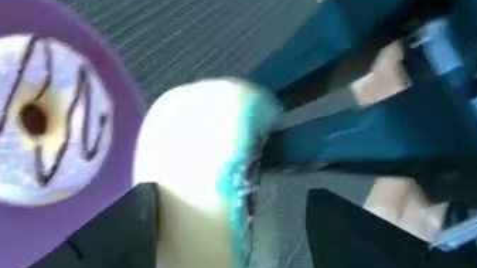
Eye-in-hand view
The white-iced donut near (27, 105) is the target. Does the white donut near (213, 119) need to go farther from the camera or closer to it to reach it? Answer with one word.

farther

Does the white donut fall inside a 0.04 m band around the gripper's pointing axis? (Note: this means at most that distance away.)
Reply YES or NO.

YES

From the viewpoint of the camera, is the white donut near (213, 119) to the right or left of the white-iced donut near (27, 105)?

right

